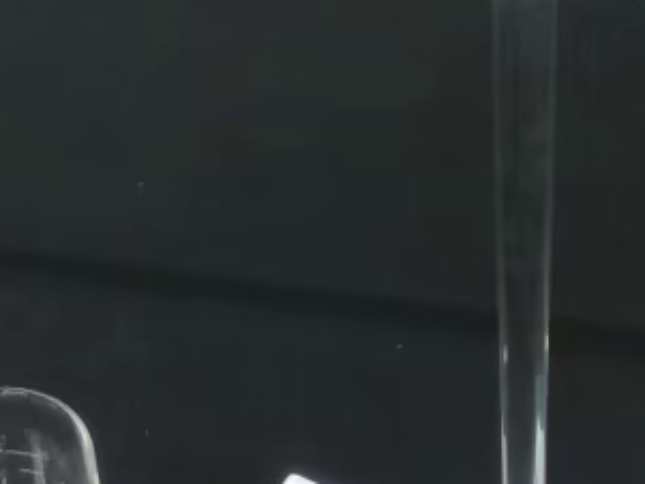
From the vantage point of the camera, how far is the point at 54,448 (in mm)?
422

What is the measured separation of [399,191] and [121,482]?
216 millimetres

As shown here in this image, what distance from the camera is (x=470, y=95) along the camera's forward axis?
2.365 ft

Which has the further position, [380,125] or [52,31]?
[52,31]

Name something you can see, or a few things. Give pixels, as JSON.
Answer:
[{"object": "rod", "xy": [521, 264]}]

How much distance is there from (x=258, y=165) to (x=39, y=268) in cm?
12.6

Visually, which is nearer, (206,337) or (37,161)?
(206,337)

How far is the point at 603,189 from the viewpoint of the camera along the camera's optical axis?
661 mm

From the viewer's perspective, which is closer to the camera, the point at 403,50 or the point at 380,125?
the point at 380,125

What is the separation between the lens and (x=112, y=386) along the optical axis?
21.65 inches

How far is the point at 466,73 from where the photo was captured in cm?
73.5

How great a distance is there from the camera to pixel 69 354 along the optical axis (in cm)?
56.3

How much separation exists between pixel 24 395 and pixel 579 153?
1.193 ft

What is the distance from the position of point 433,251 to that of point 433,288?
0.083ft

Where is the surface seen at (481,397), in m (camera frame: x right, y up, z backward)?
(0.066, -0.065, -0.553)

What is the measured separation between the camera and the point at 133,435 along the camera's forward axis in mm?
531

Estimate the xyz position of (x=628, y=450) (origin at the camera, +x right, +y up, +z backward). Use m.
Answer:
(0.123, -0.084, -0.534)

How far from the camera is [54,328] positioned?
574 millimetres
